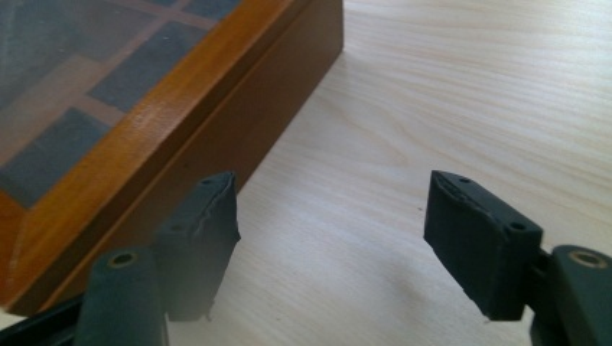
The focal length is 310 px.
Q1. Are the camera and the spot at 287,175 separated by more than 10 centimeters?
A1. yes

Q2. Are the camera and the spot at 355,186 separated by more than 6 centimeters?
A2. yes

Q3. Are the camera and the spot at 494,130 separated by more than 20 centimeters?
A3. no

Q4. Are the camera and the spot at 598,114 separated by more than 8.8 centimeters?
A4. yes

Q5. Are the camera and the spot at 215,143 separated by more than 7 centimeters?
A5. yes

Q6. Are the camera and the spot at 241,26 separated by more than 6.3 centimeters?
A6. yes

